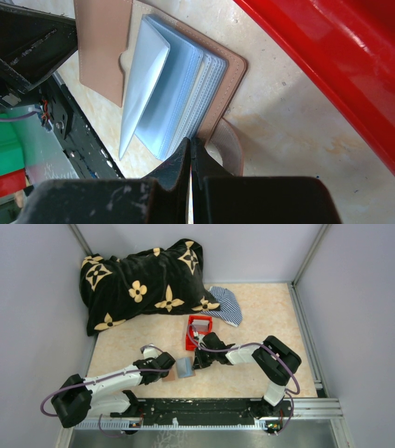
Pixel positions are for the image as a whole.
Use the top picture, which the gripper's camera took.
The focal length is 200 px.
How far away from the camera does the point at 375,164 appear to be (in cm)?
9.0

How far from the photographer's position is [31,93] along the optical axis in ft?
1.006

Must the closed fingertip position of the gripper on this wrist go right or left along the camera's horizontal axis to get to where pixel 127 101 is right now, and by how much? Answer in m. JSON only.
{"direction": "left", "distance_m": 0.053}

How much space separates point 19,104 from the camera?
1.004ft

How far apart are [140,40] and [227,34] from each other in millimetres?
68

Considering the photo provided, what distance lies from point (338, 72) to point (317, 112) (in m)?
0.042

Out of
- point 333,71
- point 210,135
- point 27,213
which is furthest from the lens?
point 210,135

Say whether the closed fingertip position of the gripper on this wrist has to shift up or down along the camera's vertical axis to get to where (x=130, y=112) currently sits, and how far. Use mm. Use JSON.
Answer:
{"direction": "up", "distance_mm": 21}

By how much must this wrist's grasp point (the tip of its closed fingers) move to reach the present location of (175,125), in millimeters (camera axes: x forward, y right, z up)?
(0, -13, 12)

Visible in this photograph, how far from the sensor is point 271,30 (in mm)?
73

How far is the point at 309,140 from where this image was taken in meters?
0.106

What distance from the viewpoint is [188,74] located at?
131 mm

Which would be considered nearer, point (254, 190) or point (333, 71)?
point (254, 190)

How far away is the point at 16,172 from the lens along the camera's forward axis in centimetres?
61.0

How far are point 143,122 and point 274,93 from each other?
108mm

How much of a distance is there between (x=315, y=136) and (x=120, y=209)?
0.337ft

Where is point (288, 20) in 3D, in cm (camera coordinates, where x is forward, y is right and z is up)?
(6.8, 3.1, 3.1)

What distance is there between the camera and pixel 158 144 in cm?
16.4

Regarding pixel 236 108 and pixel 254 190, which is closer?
pixel 254 190

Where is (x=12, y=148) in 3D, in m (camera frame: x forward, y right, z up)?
(0.551, -0.512, -0.099)

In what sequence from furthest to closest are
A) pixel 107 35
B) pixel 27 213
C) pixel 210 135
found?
pixel 107 35 → pixel 210 135 → pixel 27 213

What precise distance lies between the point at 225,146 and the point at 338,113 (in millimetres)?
68

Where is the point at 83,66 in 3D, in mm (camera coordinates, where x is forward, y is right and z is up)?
(218, -124, 51)

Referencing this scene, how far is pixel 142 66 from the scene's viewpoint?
14.5 cm

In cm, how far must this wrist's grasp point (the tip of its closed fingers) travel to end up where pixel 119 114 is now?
10.8

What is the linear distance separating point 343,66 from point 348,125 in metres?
0.045

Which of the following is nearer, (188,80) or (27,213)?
(27,213)
